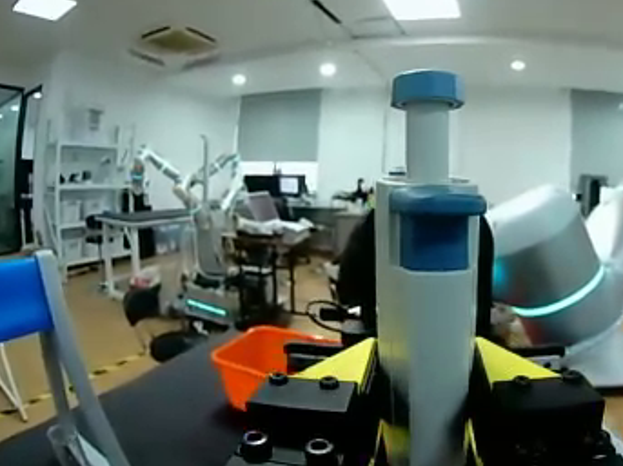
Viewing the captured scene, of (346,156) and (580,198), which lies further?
(346,156)

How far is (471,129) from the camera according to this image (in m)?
4.728

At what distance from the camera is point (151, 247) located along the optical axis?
5.163 m

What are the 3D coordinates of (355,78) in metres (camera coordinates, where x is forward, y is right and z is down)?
(5.025, 0.533, -2.125)

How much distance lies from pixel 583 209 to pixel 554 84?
1756 mm

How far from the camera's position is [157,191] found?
17.300 feet

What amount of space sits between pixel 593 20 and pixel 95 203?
5.774 meters

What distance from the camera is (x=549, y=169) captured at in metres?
4.343

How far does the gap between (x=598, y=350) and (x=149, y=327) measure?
3107 millimetres

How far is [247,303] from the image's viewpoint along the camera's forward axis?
9.457ft

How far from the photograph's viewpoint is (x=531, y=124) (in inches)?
172.16

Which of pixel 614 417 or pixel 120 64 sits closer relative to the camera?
pixel 614 417

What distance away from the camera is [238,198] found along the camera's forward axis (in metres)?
3.678

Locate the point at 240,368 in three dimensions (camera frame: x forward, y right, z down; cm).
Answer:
(51.8, -10.8, 18.9)

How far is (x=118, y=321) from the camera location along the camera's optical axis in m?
2.787

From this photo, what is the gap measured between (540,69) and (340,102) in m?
2.994

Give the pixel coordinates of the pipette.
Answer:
(425, 345)

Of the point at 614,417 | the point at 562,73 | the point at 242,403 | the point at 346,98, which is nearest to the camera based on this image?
the point at 242,403
